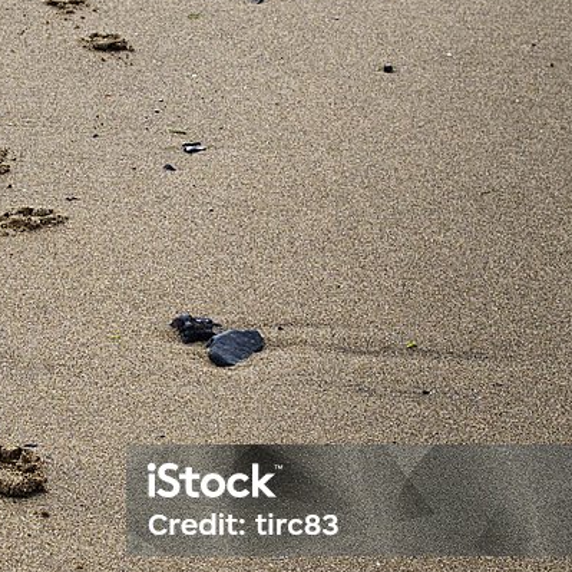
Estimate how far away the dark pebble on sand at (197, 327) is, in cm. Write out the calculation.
Endpoints: (170, 323), (218, 333)
Real size ~ 10.0 cm
Apparent size = sqrt((218 - 170)**2 + (333 - 323)**2) = 49 px
Focal length ~ 1490 px
Distance = focal length * real size / apparent size = 1490 * 10.0 / 49 = 304.1 cm
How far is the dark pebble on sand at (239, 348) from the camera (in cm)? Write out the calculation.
Endpoints: (208, 359), (261, 333)
Real size ~ 11.7 cm
Apparent size = sqrt((261 - 208)**2 + (359 - 333)**2) = 59 px
Distance = focal length * real size / apparent size = 1490 * 11.7 / 59 = 295.5 cm
